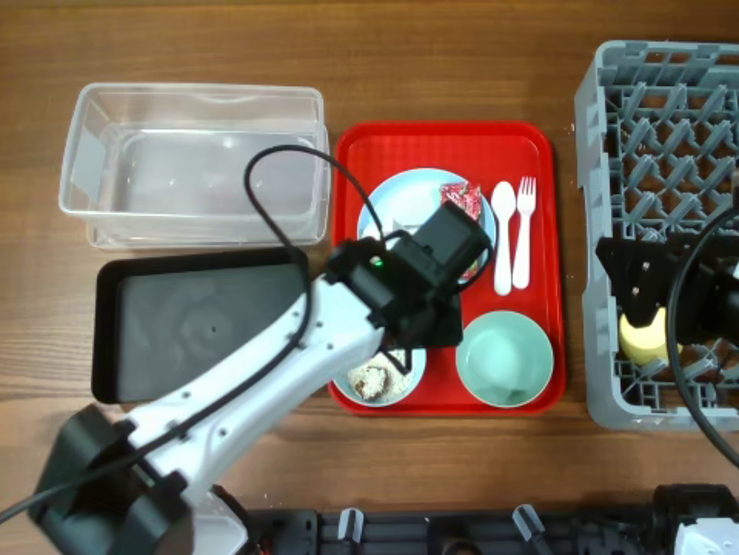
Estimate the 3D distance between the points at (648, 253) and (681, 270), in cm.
2.5
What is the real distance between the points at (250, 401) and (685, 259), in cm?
31.5
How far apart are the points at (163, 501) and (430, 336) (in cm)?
34.1
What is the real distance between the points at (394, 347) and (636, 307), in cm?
26.8
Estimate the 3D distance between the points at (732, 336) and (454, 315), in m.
0.27
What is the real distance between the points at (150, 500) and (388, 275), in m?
0.22
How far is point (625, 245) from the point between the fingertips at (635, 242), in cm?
6.3
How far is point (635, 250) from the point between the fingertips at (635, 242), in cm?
7.4
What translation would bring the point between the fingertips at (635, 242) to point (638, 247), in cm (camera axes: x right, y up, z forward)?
-2.0, -0.7, -7.4
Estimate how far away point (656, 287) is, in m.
0.50
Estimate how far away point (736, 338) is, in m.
0.50
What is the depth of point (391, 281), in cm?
52.2
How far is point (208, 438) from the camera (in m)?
0.43
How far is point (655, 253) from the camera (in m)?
0.50
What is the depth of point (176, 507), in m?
0.40
